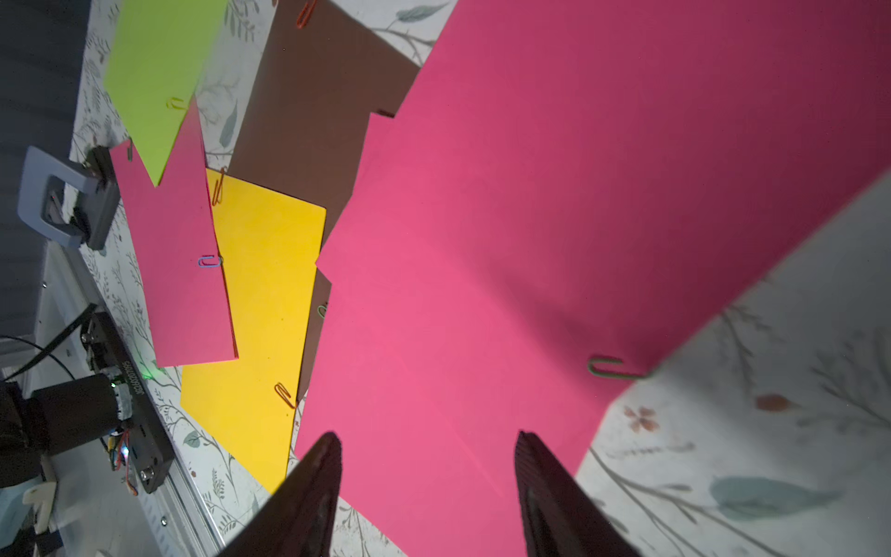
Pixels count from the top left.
Q1. If the documents at x=261, y=314 is ranked as less distant from the camera than the green paperclip at x=613, y=367, is that ranking wrong or correct?
A1. wrong

Q2. If a function returns true when its first argument is farther from the camera, does `check(the documents at x=261, y=314, the green paperclip at x=613, y=367)` return true?
A2. yes

Q3. If the column index for the documents at x=261, y=314 were accidentally copied from the green paperclip at x=613, y=367, would it be too small or too large, with columns numbered left to right?
A3. too large

Q4. Does hugging the right side of the frame give more or less clearance from the documents at x=261, y=314 than hugging the left side?
A4. more

